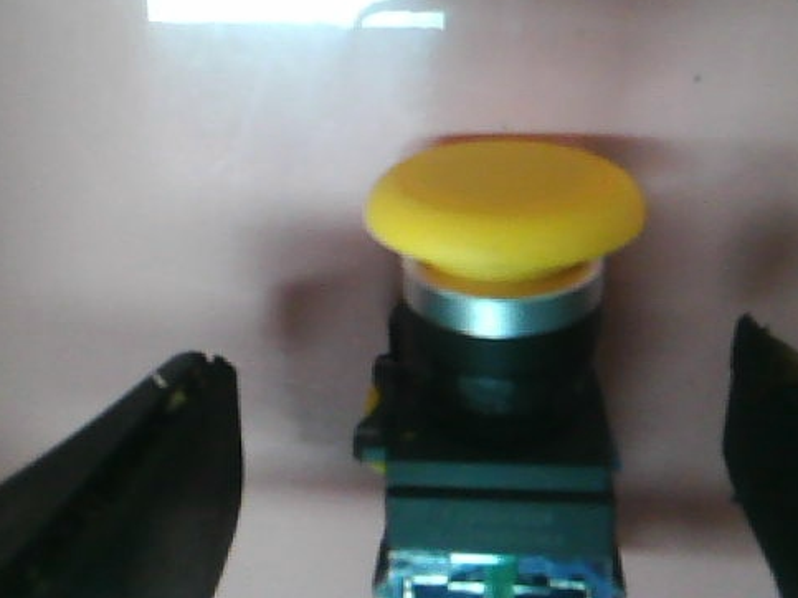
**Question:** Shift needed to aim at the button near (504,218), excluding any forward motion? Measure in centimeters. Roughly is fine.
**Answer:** 0 right, 3 up

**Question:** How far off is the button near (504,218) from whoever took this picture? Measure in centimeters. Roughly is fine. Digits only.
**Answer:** 10

